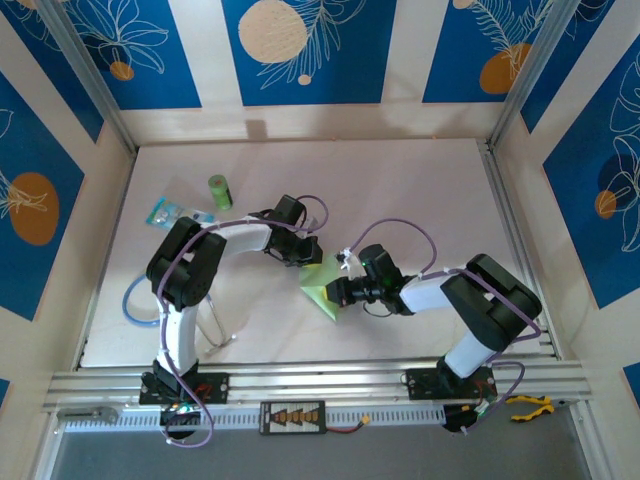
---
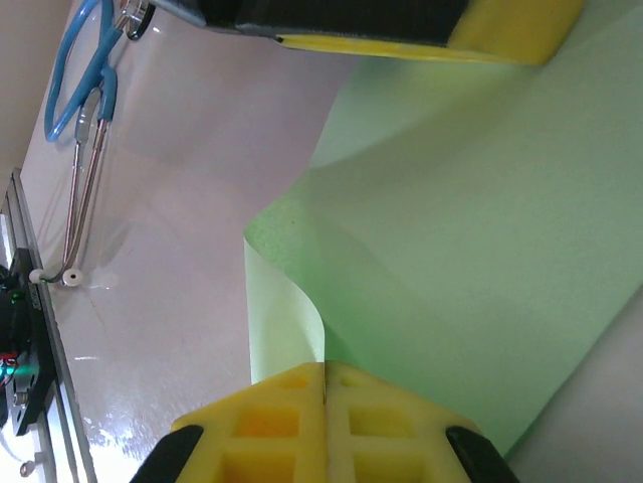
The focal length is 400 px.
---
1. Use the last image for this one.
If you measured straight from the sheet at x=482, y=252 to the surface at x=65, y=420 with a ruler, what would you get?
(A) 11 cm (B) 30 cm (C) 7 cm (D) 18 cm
B
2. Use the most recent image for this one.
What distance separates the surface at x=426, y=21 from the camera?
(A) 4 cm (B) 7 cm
B
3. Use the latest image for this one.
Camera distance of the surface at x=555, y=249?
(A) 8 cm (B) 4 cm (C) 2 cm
A
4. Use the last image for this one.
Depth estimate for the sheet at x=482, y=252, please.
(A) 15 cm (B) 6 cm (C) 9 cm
C
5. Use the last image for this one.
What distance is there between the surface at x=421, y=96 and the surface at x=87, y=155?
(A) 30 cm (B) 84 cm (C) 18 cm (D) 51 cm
A
